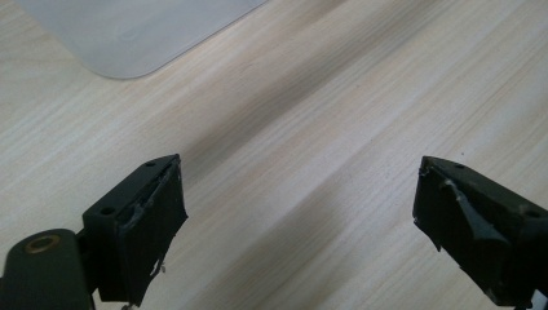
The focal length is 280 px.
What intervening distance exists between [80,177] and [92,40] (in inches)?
2.91

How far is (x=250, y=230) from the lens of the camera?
0.444ft

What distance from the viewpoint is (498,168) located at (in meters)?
0.155

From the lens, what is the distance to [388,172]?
0.487 ft

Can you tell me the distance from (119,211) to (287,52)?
126 mm

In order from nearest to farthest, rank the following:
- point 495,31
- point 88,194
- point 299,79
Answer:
point 88,194, point 299,79, point 495,31

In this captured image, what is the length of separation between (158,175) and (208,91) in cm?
7.9

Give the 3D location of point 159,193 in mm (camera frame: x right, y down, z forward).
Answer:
(-32, 11, 79)

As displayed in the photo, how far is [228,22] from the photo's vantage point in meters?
0.159

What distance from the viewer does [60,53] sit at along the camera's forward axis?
146 mm

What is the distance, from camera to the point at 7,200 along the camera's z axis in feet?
0.420

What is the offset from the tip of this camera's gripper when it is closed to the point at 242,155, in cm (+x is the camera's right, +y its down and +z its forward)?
(-2.6, -0.7, 3.0)

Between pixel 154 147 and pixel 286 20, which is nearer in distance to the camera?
pixel 154 147

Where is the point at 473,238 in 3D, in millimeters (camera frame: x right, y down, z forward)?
(49, 21, 69)

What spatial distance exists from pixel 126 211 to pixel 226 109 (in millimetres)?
91

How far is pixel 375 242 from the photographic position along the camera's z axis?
14.0 centimetres

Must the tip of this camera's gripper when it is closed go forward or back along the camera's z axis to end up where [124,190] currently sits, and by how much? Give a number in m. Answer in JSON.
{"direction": "back", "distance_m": 0.042}

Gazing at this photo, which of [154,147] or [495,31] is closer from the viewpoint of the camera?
[154,147]

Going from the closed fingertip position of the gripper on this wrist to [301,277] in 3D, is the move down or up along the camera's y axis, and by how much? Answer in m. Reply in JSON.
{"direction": "down", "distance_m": 0.050}

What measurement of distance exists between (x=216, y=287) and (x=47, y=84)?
0.435 feet

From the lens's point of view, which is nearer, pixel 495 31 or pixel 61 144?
pixel 61 144

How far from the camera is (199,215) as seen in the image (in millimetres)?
135

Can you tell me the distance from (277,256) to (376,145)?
0.078 m

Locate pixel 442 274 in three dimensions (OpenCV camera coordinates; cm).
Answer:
(8.4, 6.0, 13.9)

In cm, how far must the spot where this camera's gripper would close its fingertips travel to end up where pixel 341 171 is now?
4.2

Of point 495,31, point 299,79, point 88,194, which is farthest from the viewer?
point 495,31

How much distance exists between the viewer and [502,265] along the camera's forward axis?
0.063 metres
